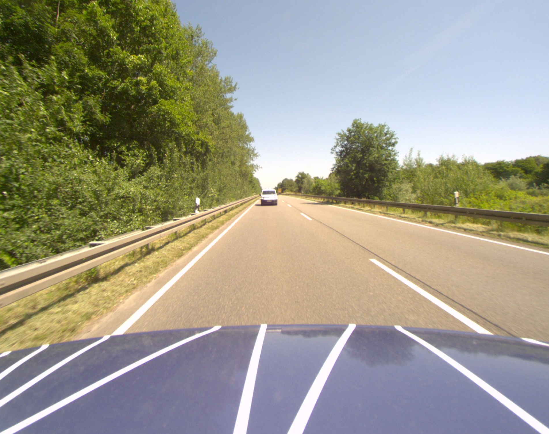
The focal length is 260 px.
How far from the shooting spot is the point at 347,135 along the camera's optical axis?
2928cm

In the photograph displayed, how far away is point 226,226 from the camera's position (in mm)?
12537

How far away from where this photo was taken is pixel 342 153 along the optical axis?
1143 inches

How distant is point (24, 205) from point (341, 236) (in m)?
9.17

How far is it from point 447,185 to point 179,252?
34.0 meters

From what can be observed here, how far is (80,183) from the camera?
6.52 m

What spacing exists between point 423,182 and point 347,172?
15802mm

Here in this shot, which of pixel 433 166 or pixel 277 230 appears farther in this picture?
pixel 433 166

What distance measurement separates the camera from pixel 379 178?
2659 cm

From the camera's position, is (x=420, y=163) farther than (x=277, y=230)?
Yes

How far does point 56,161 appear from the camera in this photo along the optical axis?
7.60 meters

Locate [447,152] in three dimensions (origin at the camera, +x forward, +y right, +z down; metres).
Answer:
(36.48, 23.88, -9.01)

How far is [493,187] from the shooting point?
29042mm

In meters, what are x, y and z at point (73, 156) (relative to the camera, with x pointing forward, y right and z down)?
(7.68, -6.20, -1.86)

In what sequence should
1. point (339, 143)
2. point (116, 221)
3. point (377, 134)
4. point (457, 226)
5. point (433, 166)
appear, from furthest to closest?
point (433, 166)
point (339, 143)
point (377, 134)
point (457, 226)
point (116, 221)

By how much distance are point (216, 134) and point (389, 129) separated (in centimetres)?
1775

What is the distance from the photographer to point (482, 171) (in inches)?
1332

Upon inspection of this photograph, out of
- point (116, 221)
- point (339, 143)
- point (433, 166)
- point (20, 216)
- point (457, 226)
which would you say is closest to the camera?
point (20, 216)

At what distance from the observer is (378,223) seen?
1247 centimetres

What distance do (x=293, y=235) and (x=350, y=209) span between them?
11.5 m

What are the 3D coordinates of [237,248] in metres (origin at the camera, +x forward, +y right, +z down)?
(7.71, -1.09, 0.91)

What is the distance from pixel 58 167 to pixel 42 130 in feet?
3.63

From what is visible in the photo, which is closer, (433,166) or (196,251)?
(196,251)
